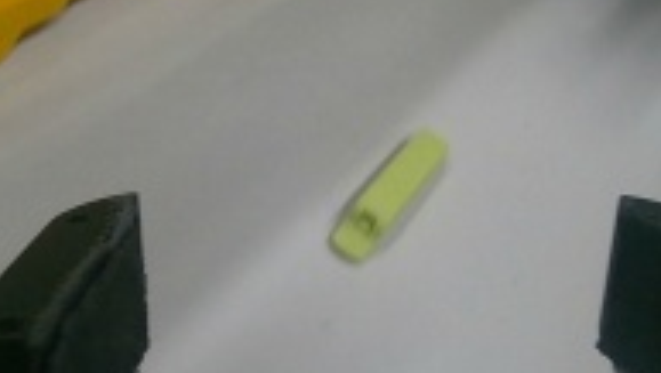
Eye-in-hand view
Need depth of the point at <597, 200> from the camera. Reply in plain English.
In camera coordinates, the point at <597, 200> has a depth of 295 mm.
What depth does the camera see the point at <344, 128> at? Reply in plain English.
The range from the camera to the point at <344, 128> is 284 mm.
is the point at <152, 361> closer than 500 mm to the camera
Reply YES or NO.
YES.
How far off is the point at <179, 145> from whoever took this picture? Reply in plain English.
The distance from the camera to the point at <179, 145> comes out to 259 mm.
Next, the distance between the point at <344, 128> and the point at <433, 5>. Reply in plain English.
In the real scene, the point at <344, 128> and the point at <433, 5> are separated by 96 mm, point to point.
is the point at <577, 179> nearer to camera compared to the point at <433, 5>
Reply YES or NO.
YES.
